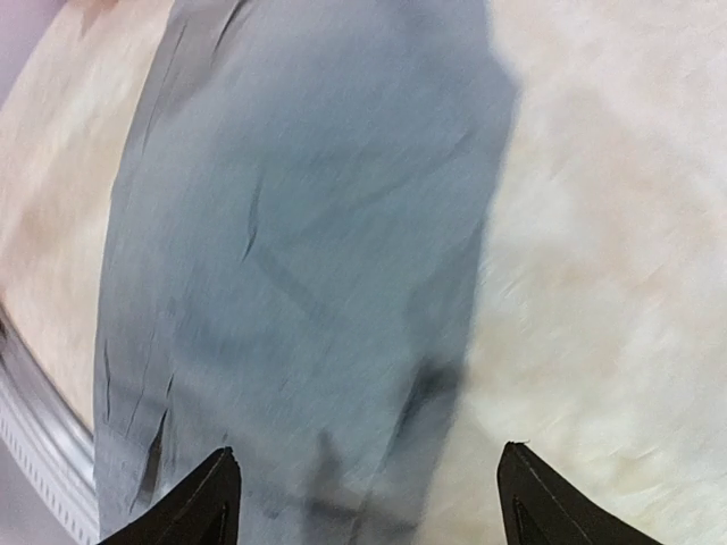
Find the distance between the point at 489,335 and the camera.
7.6 in.
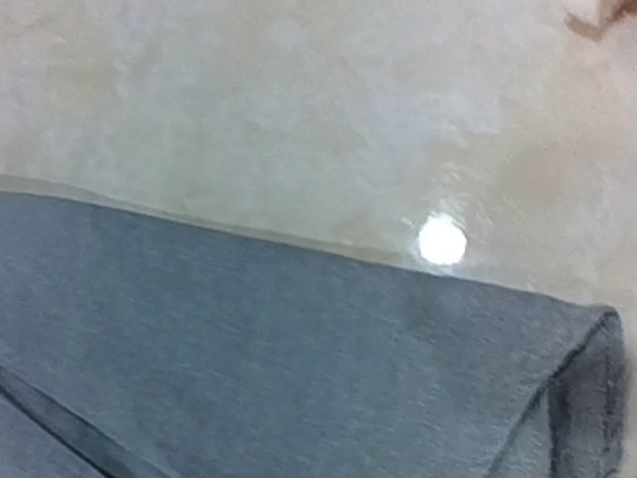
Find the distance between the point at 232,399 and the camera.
7.6 in.
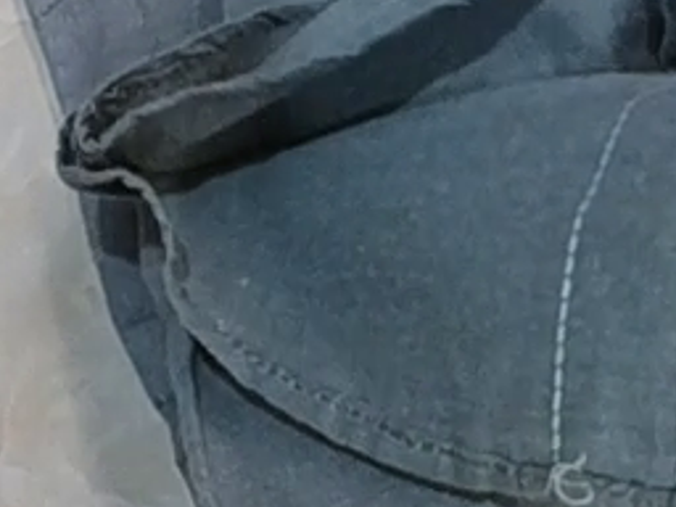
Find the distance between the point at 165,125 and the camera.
7.0 in.
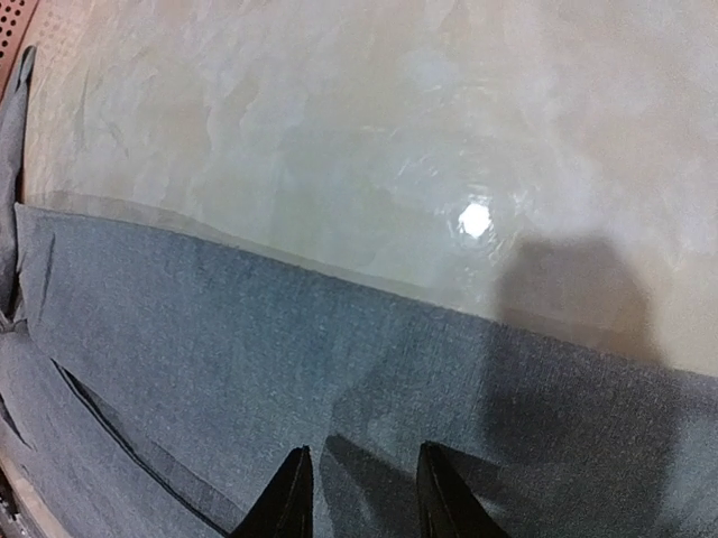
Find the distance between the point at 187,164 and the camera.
5.2 in.
